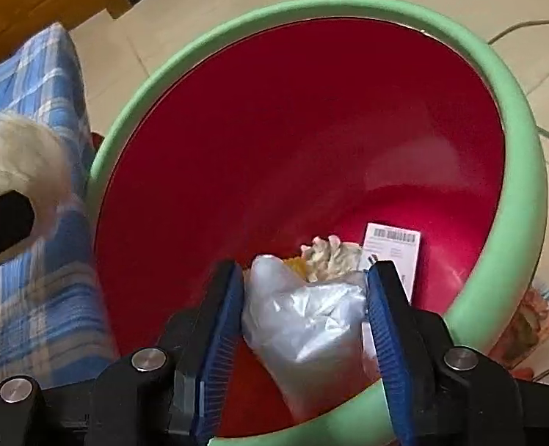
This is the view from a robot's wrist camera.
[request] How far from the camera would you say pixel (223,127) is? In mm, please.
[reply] The depth is 304 mm.
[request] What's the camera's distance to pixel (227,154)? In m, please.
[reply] I'd say 0.320 m.
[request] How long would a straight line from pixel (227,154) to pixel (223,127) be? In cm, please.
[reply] Looks like 2.3 cm.
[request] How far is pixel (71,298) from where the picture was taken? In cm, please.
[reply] I'd estimate 18.4 cm.
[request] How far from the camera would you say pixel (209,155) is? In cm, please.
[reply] Looks like 31.3 cm.
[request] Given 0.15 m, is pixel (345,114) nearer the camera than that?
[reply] no
